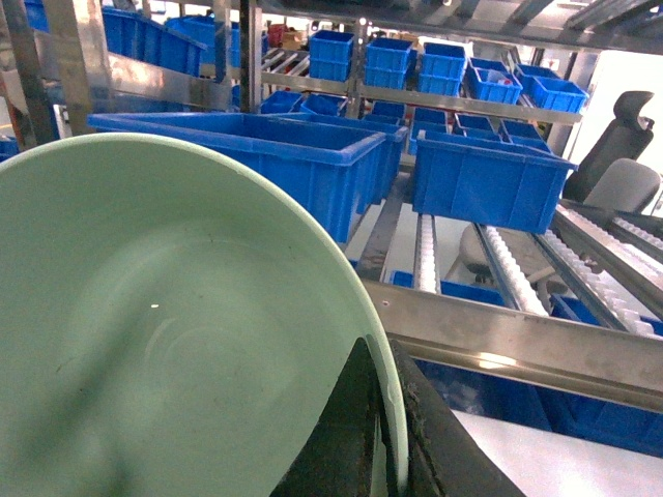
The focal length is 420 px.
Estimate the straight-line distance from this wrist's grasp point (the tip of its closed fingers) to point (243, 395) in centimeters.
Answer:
4.3

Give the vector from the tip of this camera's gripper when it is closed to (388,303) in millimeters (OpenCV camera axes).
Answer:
(55, 37, 455)

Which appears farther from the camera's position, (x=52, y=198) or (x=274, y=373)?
(x=274, y=373)

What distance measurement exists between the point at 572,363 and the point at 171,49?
3.779 feet

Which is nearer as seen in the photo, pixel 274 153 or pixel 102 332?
pixel 102 332

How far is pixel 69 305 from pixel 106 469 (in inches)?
1.88

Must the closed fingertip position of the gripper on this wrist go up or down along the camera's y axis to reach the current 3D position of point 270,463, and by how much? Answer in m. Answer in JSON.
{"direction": "down", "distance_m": 0.032}

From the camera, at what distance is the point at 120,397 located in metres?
0.122

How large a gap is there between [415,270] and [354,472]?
0.638 meters

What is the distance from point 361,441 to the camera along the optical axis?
0.220 feet

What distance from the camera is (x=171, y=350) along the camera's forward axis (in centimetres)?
12.3

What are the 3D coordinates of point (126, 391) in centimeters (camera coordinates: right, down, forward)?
(-6.3, 3.9, 12.3)

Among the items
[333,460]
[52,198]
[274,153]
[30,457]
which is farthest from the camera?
[274,153]

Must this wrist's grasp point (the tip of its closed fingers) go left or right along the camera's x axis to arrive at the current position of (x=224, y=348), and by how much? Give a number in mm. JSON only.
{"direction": "left", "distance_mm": 43}

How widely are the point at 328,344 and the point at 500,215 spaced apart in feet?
3.175

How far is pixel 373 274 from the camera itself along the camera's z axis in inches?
24.84

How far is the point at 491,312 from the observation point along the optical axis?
526 mm

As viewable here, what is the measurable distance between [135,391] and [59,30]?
0.659 m

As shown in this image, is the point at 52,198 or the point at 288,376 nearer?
the point at 52,198

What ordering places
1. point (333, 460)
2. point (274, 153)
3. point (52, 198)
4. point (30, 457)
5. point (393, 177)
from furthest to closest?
point (393, 177), point (274, 153), point (30, 457), point (52, 198), point (333, 460)

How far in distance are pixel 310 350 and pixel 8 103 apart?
855 mm

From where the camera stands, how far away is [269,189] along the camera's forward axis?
6.9 cm

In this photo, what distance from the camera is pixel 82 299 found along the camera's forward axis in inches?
4.61

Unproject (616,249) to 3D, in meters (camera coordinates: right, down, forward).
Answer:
(0.631, -0.023, 0.950)

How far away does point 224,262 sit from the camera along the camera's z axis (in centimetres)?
11.6

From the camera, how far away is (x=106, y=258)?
11.5 centimetres

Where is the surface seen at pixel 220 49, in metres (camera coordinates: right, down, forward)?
(-0.329, -0.574, 1.130)
